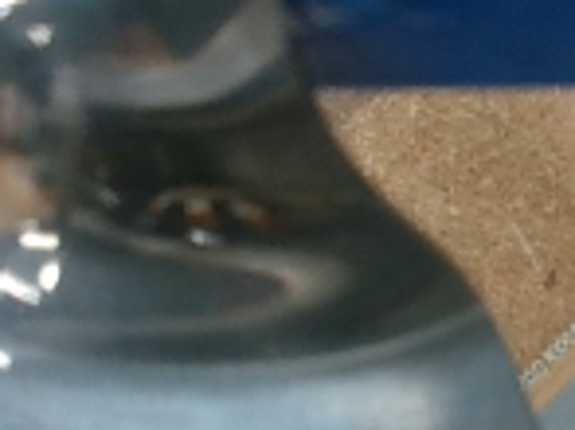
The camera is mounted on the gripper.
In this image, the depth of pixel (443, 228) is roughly 251 mm.
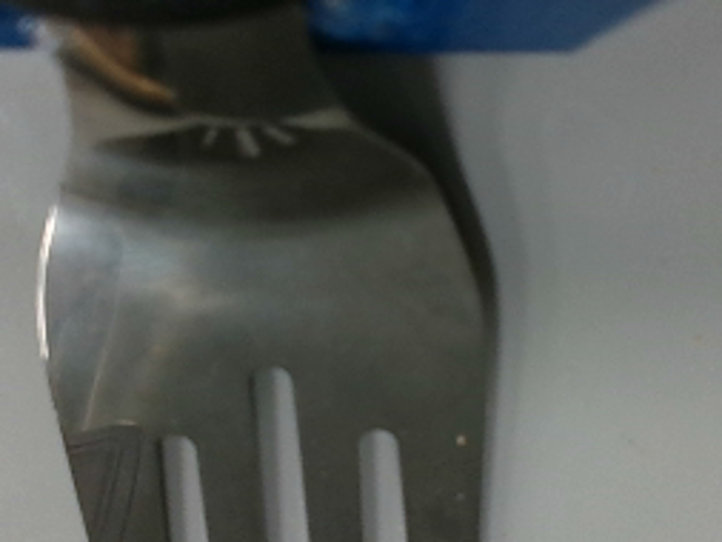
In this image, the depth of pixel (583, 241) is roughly 82 mm.
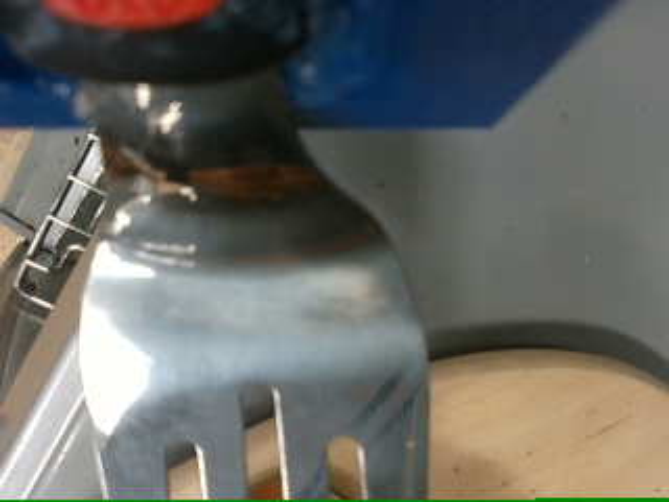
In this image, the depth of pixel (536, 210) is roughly 143 mm.
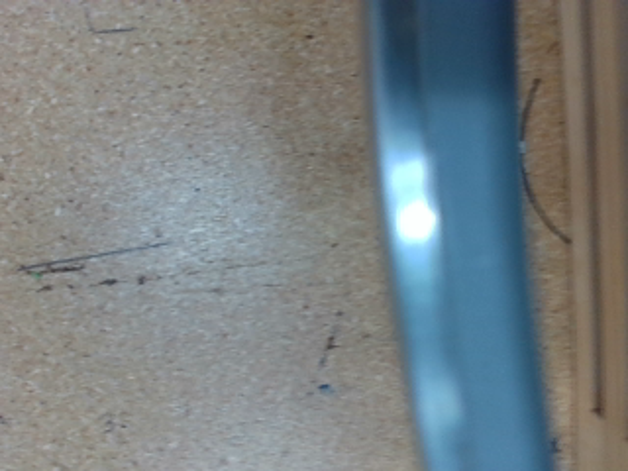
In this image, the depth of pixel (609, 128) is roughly 233 mm.
